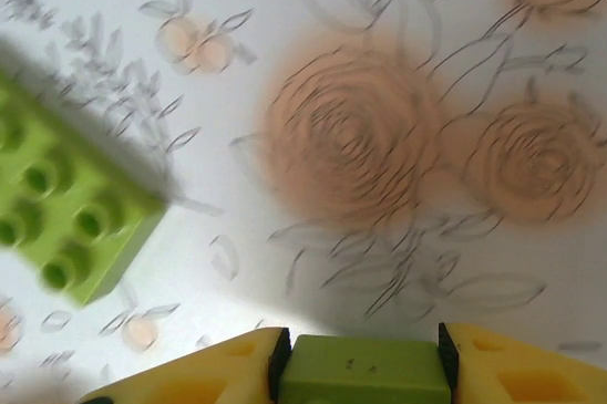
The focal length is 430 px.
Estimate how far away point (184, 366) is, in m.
0.07
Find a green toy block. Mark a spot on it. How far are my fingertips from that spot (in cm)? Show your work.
Where the fingertips would meet: pixel (363, 345), depth ≈ 9.3 cm
Green toy block: pixel (350, 392), depth ≈ 7.8 cm
Forward = object depth − fingertip depth = 7.8 − 9.3 = -1.5 cm
Right of the fingertips ≈ -0.2 cm
Down from the fingertips ≈ 0.2 cm
Total distance = √(forward² + right² + down²) = √((-1.5)² + (-0.2)² + 0.2²) = 1.5 cm
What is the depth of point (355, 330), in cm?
10.6
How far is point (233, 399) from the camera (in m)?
0.06
